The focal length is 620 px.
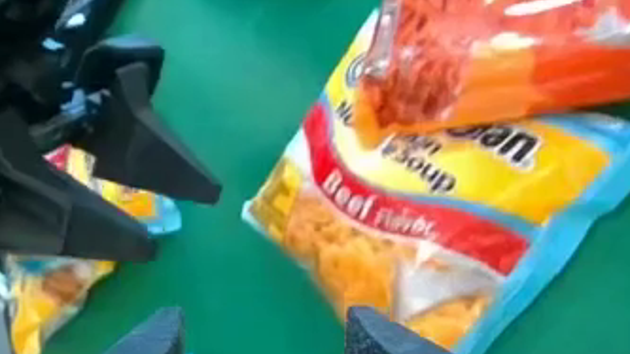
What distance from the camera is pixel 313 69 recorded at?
14.70 inches

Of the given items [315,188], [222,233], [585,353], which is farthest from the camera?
[222,233]

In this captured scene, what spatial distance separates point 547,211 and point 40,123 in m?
0.212

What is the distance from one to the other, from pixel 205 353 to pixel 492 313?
0.572ft

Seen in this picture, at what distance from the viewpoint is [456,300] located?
23.1 cm

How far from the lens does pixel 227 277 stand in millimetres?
353

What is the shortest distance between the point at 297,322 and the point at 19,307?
26.1cm

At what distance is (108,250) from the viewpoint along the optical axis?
0.780 ft

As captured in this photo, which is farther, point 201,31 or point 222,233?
point 201,31

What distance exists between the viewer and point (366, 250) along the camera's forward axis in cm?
25.1

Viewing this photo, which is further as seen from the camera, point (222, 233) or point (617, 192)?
point (222, 233)

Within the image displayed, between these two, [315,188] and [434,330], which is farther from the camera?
[315,188]

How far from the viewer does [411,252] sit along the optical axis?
0.785ft

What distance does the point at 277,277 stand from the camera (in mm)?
327

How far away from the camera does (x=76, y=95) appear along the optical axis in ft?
0.962

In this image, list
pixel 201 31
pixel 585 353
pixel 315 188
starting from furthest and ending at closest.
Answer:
pixel 201 31
pixel 315 188
pixel 585 353

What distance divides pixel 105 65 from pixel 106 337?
0.205 metres

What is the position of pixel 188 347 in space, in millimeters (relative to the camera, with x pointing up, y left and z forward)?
(-101, 75, 352)

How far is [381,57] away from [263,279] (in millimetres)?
135

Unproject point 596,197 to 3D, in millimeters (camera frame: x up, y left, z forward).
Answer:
(-8, -94, 226)

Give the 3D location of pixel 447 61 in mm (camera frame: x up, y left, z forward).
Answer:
(43, -48, 249)

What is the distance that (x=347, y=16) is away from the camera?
370 mm

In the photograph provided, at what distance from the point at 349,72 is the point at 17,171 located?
0.155m
